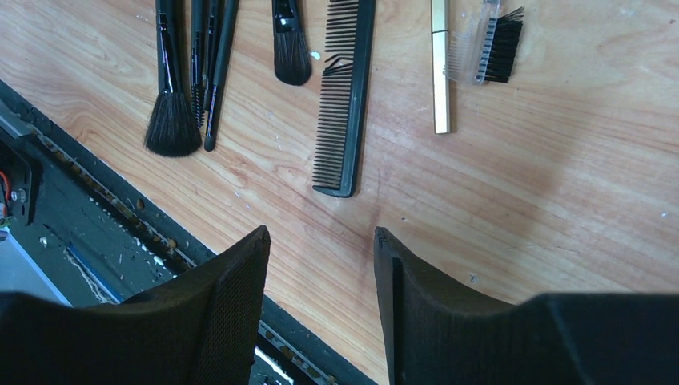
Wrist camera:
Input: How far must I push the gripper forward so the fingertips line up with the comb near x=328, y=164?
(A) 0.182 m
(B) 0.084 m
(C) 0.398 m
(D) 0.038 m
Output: (D) 0.038 m
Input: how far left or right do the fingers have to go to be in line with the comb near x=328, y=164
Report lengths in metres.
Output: 0.002 m right
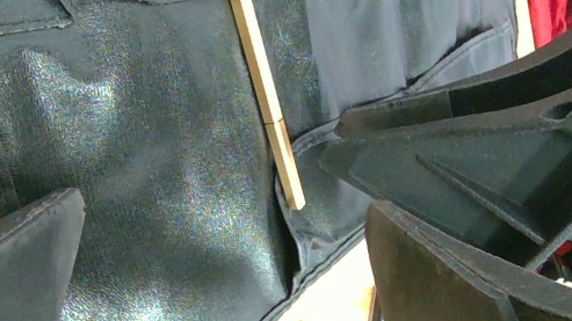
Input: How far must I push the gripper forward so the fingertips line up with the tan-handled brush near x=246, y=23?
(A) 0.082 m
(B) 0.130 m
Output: (A) 0.082 m
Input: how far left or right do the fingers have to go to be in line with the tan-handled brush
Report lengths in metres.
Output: 0.008 m right
